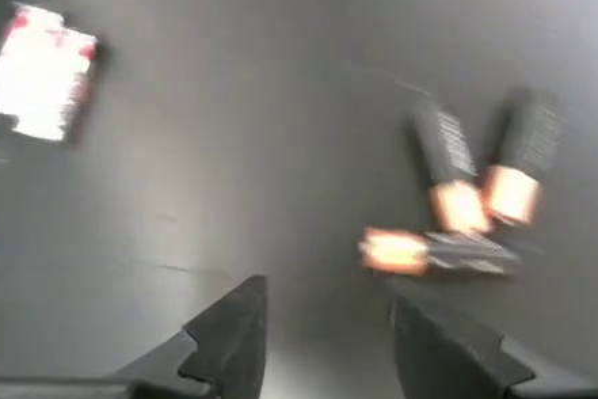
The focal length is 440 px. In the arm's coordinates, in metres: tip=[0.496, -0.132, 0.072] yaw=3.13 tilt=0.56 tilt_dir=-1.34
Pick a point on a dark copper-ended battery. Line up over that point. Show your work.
Dark copper-ended battery: pixel (532, 136)
Going straight down, the gripper lands at: (340, 301)
Error right in the picture ≈ 0.071 m
Error up in the picture ≈ 0.059 m
Picture right, in the arm's axes = (cos(yaw), sin(yaw)) = (cos(3.13), sin(3.13)) = (-1.000, 0.012)
Picture up, in the arm's axes = (-sin(yaw), cos(yaw)) = (-0.012, -1.000)
Move = error right × picture right + error up × picture up = 0.071 × (-1.000, 0.012) + 0.059 × (-0.012, -1.000) = (-0.072, -0.058) m
Target = tip + move = (0.496, -0.132) + (-0.072, -0.058) = (0.424, -0.190) m
Length of the move = √((-0.072)² + (-0.058)²) = 0.092 m
Lined up to begin with (within 0.02 m)? 0.092 ≥ 0.02, so no
